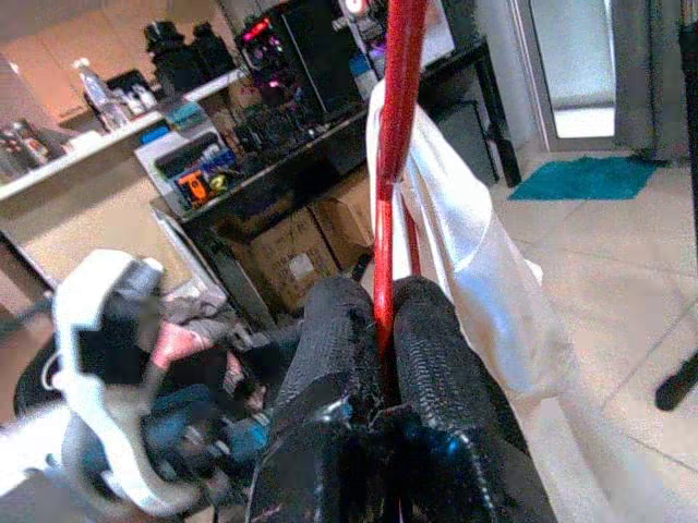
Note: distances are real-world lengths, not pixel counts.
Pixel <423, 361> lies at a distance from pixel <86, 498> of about 22.9 centimetres.
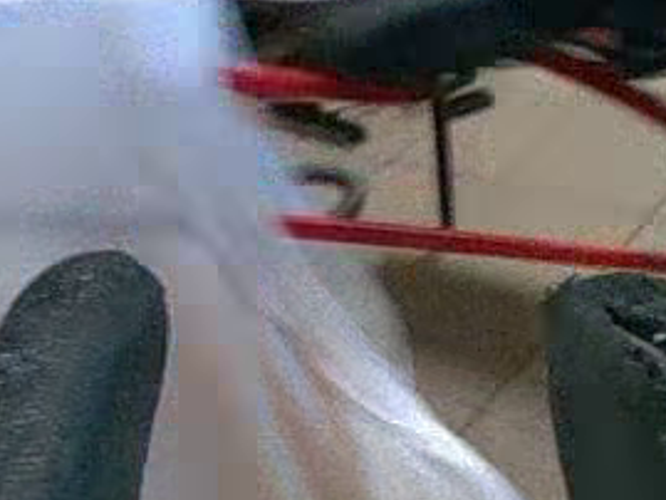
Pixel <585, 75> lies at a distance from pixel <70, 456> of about 22.2 centimetres.
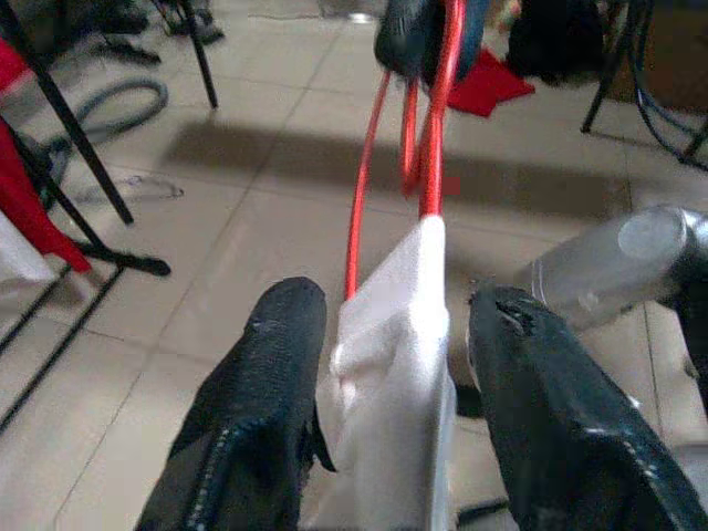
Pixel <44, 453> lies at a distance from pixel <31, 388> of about 15.3 centimetres.
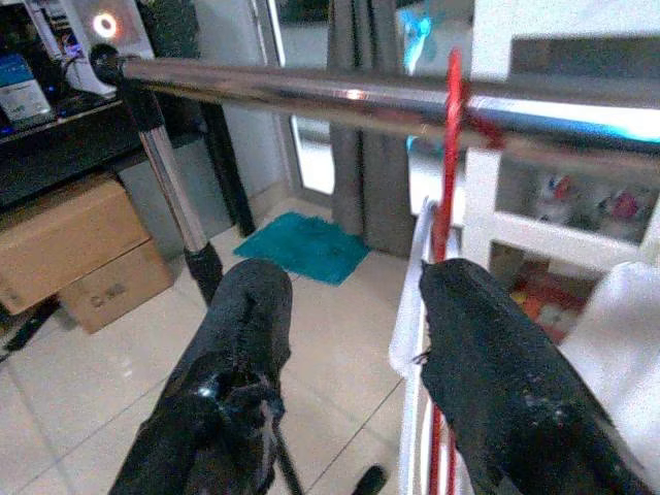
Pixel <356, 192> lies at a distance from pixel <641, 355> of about 107.4 centimetres.
